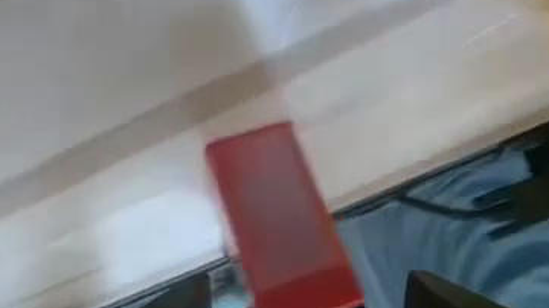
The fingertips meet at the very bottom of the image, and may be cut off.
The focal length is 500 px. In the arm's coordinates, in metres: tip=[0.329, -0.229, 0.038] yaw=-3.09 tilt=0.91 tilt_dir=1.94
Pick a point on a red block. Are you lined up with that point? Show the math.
Red block: at (302, 284)
Where the gripper would land if lowered straight down: (233, 106)
Error right in the image: about 0.000 m
Error up in the image: about -0.015 m
Image right, in the arm's axes = (cos(yaw), sin(yaw)) = (cos(-3.09), sin(-3.09)) = (-0.999, -0.052)
Image up, in the arm's axes = (-sin(yaw), cos(yaw)) = (0.052, -0.999)
Move = error right * image right + error up * image up = 0.000 * (-0.999, -0.052) + (-0.015) * (0.052, -0.999) = (-0.001, 0.015) m
Target = tip + move = (0.329, -0.229) + (-0.001, 0.015) = (0.328, -0.214) m
Length of the move = sqrt((-0.001)^2 + 0.015^2) = 0.015 m
Lined up (within 0.02 m)? 0.015 < 0.02, so yes
